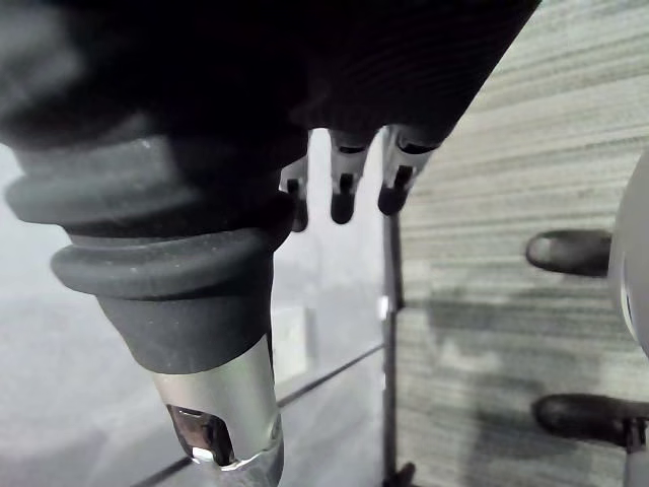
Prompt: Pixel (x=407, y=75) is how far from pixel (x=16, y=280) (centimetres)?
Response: roughly 25 centimetres

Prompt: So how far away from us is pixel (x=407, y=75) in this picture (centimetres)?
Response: roughly 6 centimetres

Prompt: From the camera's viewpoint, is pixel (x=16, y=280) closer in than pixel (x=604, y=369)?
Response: yes

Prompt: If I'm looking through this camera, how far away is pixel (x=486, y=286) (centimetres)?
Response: roughly 56 centimetres

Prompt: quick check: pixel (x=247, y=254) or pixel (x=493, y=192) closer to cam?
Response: pixel (x=247, y=254)

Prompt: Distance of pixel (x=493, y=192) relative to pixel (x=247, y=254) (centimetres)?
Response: roughly 60 centimetres

